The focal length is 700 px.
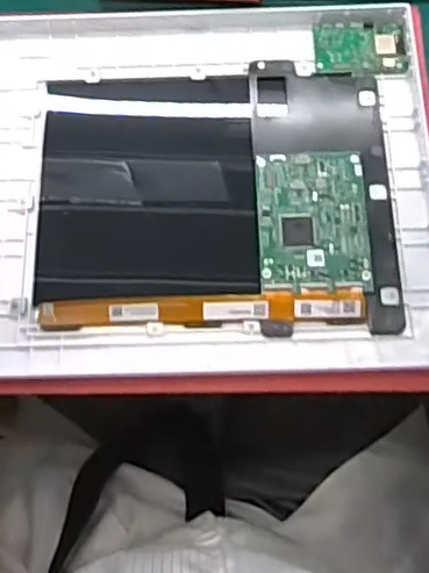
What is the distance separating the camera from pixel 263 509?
57.3 cm

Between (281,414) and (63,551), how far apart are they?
0.705 feet

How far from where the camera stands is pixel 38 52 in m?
0.483

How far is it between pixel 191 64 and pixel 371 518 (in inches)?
14.07

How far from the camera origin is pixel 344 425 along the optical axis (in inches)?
25.53

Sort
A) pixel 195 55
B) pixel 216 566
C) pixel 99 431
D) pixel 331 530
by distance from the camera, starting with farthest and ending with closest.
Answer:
pixel 99 431
pixel 331 530
pixel 195 55
pixel 216 566

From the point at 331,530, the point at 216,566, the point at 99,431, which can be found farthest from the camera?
the point at 99,431

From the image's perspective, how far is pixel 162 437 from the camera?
711 millimetres

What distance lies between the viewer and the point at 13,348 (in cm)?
44.3

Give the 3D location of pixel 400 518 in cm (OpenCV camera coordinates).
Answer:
(14.2, 17.6, 56.6)

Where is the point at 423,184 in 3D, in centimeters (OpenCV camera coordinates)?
(13.7, -6.7, 45.8)

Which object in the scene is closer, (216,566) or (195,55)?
(216,566)

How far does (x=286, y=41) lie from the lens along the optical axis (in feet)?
1.596

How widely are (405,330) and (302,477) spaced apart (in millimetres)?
224

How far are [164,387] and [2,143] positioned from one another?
19.7cm

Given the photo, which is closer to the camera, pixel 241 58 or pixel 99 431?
pixel 241 58

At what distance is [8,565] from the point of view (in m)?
0.595

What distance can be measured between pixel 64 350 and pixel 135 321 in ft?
0.157

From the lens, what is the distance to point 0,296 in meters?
0.449

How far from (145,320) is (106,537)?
0.704ft

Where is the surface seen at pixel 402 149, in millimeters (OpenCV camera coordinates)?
(126, -92, 466)

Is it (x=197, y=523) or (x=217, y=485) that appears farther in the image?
(x=217, y=485)

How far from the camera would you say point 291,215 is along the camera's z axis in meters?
0.451
